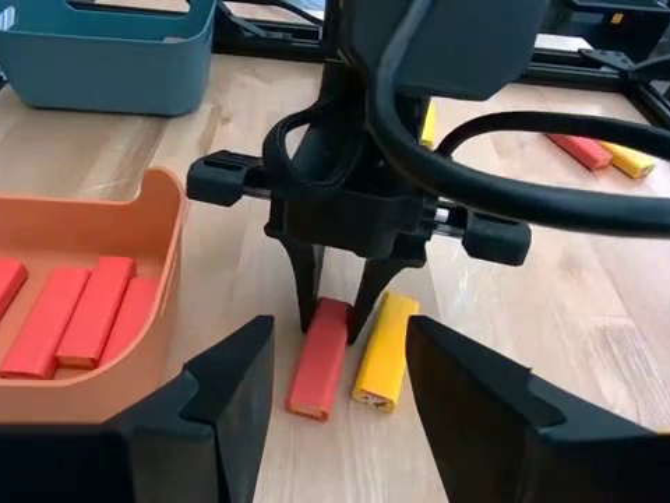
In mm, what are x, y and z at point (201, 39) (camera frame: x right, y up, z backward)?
(-121, 191, -400)

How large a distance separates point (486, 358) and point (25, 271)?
0.305 meters

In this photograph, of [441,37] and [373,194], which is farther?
[373,194]

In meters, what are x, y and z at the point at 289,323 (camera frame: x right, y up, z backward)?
(-0.030, -0.047, -0.293)

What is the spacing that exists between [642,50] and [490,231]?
2610 mm

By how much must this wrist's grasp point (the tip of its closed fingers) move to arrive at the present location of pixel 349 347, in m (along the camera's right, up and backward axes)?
(0.006, -0.041, -0.176)

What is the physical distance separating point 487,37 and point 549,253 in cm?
26.8

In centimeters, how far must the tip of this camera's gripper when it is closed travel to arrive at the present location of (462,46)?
9.8

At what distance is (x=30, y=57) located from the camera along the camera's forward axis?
14.81 inches

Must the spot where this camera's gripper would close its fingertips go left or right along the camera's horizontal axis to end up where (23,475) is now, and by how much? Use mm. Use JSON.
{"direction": "left", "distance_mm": 27}

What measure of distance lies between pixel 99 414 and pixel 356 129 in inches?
6.69

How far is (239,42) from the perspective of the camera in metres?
0.549

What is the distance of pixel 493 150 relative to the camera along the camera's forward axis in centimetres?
47.4

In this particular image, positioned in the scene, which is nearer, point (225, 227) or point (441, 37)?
point (441, 37)

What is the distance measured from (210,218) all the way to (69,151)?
16.0cm

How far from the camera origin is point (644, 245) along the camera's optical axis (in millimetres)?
393

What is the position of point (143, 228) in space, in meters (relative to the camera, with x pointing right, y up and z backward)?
(-0.125, 0.015, -0.286)

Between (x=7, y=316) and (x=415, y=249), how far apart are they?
9.82 inches

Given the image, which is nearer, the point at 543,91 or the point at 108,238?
the point at 108,238

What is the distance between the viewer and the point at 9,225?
0.282m

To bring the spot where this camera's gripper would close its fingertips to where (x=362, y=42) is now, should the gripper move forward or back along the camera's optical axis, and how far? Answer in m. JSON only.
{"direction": "forward", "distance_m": 0.035}

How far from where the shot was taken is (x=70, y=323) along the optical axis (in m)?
0.250

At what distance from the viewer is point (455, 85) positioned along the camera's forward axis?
14.9cm

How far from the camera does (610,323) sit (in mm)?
328

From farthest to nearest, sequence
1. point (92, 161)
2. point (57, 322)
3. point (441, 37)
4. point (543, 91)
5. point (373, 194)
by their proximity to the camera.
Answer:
1. point (543, 91)
2. point (92, 161)
3. point (57, 322)
4. point (373, 194)
5. point (441, 37)

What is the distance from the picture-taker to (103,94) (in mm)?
414

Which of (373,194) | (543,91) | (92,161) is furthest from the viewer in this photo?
(543,91)
